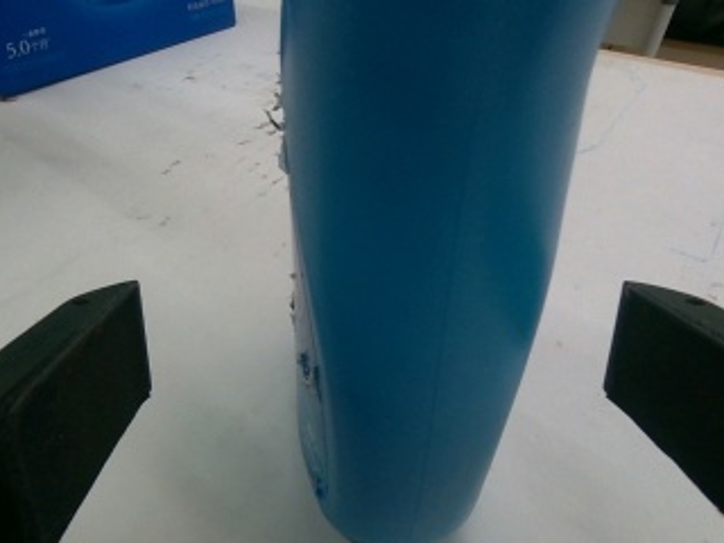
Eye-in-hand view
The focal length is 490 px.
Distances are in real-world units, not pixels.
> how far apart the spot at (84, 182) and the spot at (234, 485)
20.9cm
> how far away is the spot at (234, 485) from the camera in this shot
14.2cm
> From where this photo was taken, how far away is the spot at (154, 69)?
40.9cm
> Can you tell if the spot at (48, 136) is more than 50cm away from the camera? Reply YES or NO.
NO
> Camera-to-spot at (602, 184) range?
27.3cm
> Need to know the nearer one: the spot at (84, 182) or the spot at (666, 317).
the spot at (666, 317)
